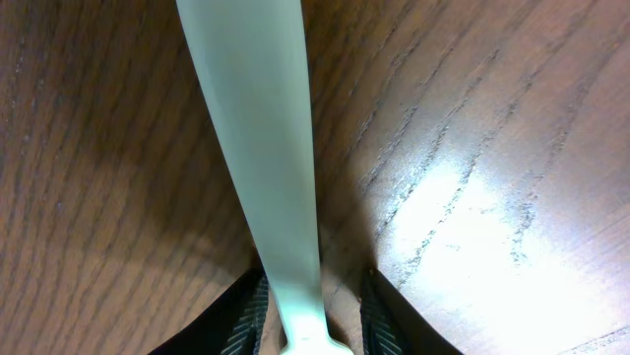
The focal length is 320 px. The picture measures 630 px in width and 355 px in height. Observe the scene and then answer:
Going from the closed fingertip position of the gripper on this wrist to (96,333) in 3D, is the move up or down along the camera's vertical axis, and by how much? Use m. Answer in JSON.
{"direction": "down", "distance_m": 0.020}

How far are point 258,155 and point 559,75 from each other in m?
0.066

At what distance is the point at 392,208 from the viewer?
8.2cm

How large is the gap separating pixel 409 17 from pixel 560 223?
6.7 centimetres

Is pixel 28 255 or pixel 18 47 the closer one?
pixel 18 47

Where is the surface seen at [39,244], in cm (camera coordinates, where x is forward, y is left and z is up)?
(9.2, 7.9, -2.0)

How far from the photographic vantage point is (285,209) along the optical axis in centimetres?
7.9

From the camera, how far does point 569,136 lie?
0.236ft

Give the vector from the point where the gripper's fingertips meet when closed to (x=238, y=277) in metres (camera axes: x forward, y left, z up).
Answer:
(0.000, 0.022, 0.005)

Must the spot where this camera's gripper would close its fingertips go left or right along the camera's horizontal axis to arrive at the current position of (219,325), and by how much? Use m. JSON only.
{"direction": "left", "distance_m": 0.019}

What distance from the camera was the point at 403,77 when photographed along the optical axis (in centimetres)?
6.7

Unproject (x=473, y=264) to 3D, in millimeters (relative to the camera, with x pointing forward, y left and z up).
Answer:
(90, -46, -25)

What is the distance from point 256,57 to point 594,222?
3.69 inches

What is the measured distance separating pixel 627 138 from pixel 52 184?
0.139 metres

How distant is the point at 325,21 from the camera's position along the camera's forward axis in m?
0.063

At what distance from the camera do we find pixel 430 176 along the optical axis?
0.078m

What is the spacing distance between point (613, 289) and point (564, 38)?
0.255 ft

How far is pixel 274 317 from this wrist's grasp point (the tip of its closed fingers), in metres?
0.019

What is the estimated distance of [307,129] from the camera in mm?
69

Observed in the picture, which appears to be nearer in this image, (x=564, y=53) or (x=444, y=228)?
(x=564, y=53)

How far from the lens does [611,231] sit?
0.274ft

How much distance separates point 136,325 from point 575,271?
0.452ft

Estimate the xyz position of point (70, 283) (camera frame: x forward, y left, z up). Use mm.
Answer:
(99, 75, -33)

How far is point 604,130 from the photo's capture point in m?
0.071
